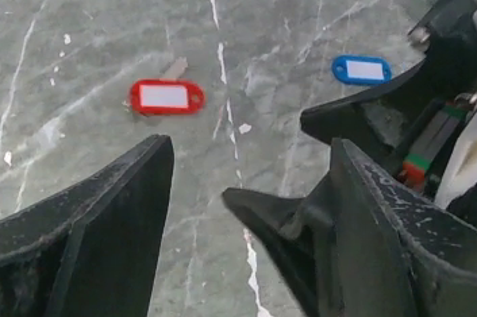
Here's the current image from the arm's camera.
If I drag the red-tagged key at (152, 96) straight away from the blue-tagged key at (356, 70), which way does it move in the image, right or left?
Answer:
left
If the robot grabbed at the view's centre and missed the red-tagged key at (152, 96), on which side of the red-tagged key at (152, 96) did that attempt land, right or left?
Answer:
right
